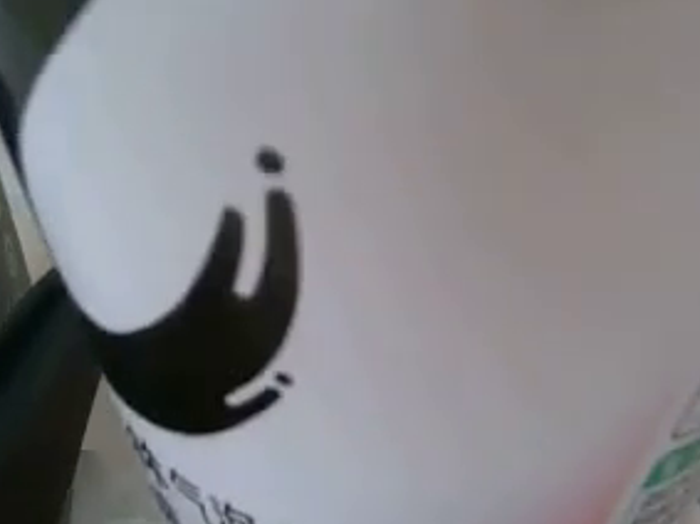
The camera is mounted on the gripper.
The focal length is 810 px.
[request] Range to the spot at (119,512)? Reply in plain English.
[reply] The camera is separated from the spot at (119,512) by 7.5 inches.
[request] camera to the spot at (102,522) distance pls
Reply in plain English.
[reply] Seen from the camera, the spot at (102,522) lies at a depth of 7.4 inches.
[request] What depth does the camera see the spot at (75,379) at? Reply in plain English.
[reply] The spot at (75,379) lies at roughly 3.9 inches from the camera.
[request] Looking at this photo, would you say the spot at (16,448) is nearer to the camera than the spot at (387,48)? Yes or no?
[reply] no
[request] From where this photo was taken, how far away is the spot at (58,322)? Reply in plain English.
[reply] The estimated depth of the spot at (58,322) from the camera is 4.0 inches.
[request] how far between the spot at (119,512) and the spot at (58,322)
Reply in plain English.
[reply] A straight line from the spot at (119,512) to the spot at (58,322) would be 4.1 inches long.
